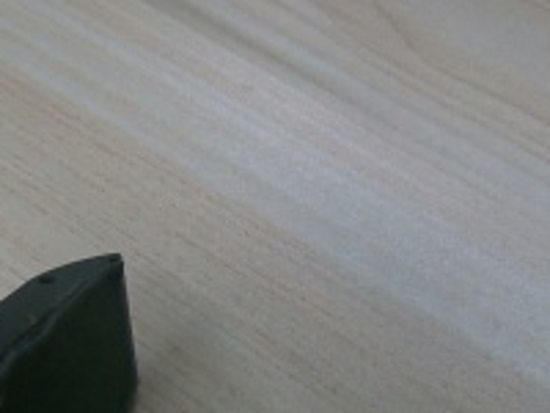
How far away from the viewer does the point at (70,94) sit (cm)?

That's 13.4 centimeters.

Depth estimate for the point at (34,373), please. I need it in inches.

2.6 inches or so.

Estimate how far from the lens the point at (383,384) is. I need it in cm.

Its depth is about 9.4 centimeters.

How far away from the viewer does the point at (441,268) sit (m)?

0.103 meters or so.

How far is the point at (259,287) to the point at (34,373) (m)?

0.046 meters

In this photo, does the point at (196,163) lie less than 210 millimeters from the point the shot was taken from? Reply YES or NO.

YES.

